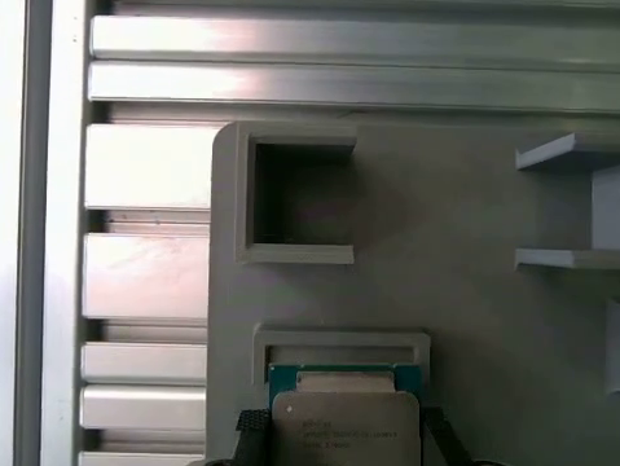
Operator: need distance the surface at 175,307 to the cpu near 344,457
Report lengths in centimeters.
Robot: 8.1 cm.
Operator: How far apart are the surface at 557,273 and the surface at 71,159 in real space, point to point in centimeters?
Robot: 18.0 cm.
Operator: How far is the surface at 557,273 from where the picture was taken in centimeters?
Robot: 18.1 cm.
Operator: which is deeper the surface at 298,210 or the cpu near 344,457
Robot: The surface at 298,210.
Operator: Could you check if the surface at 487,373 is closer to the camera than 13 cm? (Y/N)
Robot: N.
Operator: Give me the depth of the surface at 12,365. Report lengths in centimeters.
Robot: 18.7 cm.
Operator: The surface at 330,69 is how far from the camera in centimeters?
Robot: 18.8 cm.
